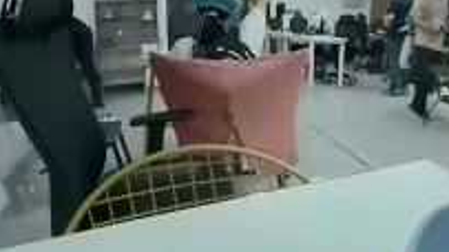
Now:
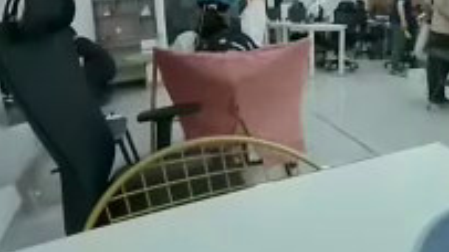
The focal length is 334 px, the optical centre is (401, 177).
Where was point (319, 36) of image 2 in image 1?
[319, 48]
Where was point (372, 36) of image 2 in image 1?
[372, 50]
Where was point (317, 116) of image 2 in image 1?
[312, 127]
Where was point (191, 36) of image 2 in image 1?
[189, 42]
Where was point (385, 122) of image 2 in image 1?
[381, 136]
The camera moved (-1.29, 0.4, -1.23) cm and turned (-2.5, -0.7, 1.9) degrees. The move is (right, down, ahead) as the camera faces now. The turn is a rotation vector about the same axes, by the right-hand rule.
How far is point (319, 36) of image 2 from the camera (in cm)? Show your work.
Match in image 1: (319, 48)
Lens distortion: too large to triangulate
Depth ≈ 506.8 cm
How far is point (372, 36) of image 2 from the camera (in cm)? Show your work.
Match in image 1: (372, 50)
Lens distortion: too large to triangulate
Depth ≈ 581.9 cm
